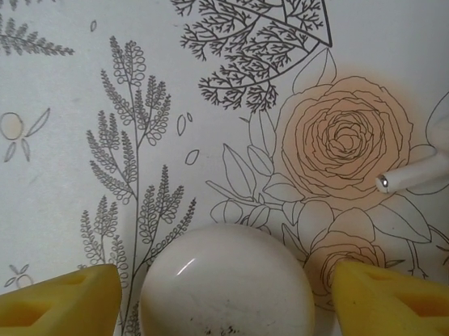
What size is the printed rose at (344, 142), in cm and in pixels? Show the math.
Real size ≈ 4.0 cm
Edges: (276, 134), (409, 150)
Size in pixels = √((409 − 276)² + (150 − 134)²) = 134 px
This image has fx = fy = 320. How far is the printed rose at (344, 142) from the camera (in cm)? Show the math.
Depth = focal length × real size / size in pixels = 320 × 4.0 / 134 = 9.6 cm
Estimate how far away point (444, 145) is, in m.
0.093
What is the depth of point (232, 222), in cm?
9.9
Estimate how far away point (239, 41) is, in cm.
9.3
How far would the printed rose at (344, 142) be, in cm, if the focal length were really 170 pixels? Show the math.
Depth = focal length × real size / size in pixels = 170 × 4.0 / 134 = 5.1 cm
